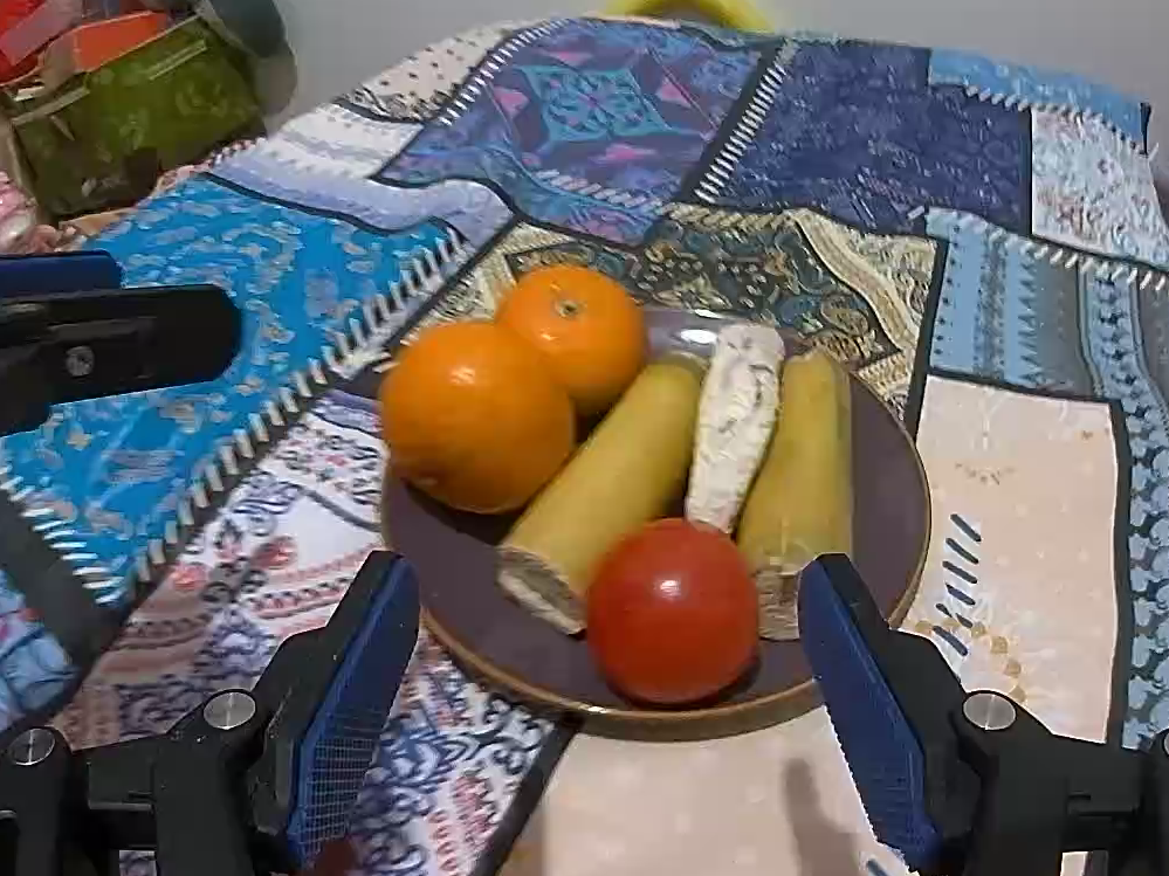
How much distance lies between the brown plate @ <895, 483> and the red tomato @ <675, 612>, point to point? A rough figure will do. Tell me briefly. Approximately 11 centimeters.
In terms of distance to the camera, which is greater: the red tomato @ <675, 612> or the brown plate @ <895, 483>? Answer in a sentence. That's the brown plate.
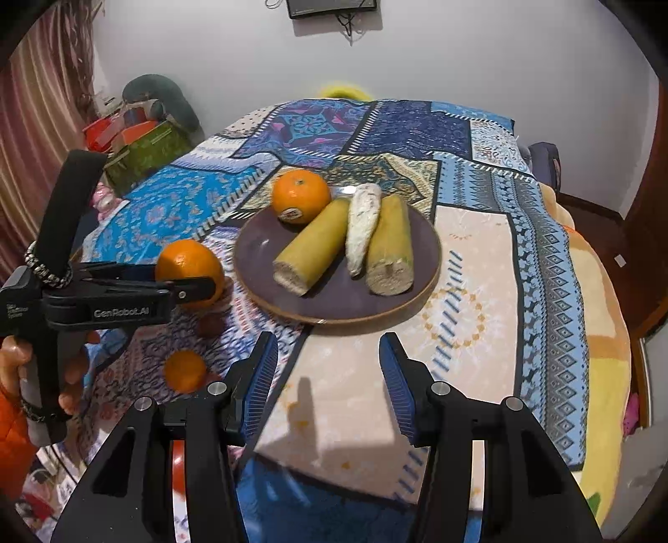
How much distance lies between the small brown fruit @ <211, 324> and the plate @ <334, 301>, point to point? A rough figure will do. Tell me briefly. Approximately 11 centimeters.
